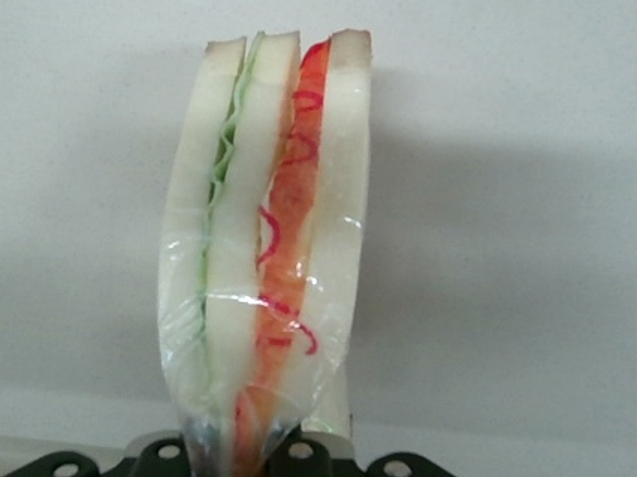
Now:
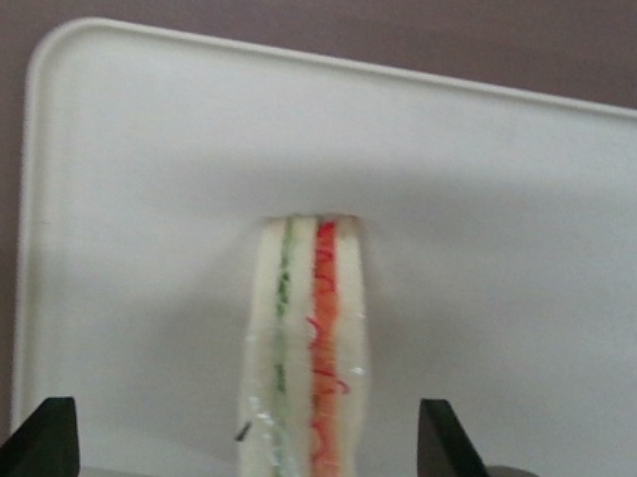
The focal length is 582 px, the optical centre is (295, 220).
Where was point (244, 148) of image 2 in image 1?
out of view
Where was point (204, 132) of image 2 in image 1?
out of view
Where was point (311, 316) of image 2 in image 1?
[267, 196]
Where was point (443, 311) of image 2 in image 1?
[458, 207]
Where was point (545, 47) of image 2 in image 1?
out of view
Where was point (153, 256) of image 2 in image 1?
[56, 144]
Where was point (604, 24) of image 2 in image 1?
out of view
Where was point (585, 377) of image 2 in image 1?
out of view
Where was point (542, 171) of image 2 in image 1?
out of view
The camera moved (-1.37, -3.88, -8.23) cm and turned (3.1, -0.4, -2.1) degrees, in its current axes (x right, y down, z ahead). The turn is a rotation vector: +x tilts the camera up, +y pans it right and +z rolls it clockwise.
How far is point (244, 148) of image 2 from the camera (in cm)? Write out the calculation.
In image 1: out of view, so can't triangulate
Estimated depth ≈ 28.8 cm
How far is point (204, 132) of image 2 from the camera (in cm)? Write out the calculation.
In image 1: out of view, so can't triangulate
Estimated depth ≈ 28.6 cm
